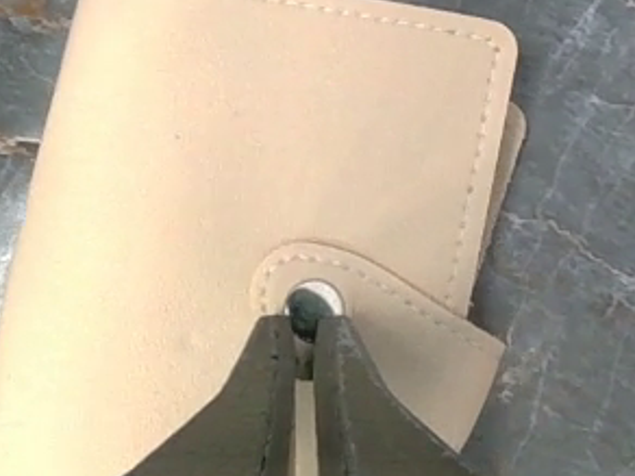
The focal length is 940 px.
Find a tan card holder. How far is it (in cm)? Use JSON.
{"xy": [279, 144], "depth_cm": 15.5}
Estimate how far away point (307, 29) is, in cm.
15.7
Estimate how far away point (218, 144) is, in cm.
15.5
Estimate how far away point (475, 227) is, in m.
0.16
